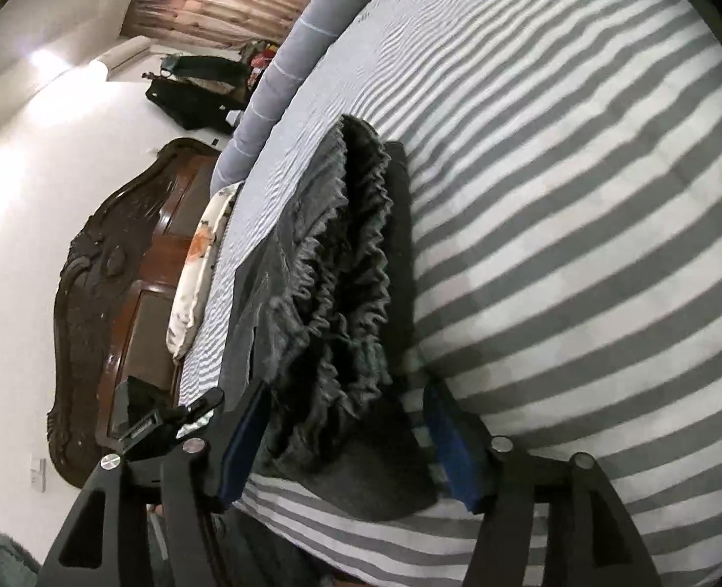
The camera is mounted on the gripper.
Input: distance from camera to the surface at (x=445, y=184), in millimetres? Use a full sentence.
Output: The depth of the surface at (x=445, y=184) is 128 millimeters.
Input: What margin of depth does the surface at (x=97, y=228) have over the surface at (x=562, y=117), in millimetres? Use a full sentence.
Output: The extra depth of the surface at (x=97, y=228) over the surface at (x=562, y=117) is 1083 millimeters.
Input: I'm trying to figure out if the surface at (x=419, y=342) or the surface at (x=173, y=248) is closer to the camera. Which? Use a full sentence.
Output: Looking at the surface at (x=419, y=342) and the surface at (x=173, y=248), what sits nearer the lens is the surface at (x=419, y=342).
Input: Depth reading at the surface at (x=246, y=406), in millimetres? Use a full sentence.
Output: The depth of the surface at (x=246, y=406) is 88 millimeters.
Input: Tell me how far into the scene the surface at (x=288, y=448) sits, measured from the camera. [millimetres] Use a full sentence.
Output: From the viewpoint of this photo, the surface at (x=288, y=448) is 110 millimeters away.
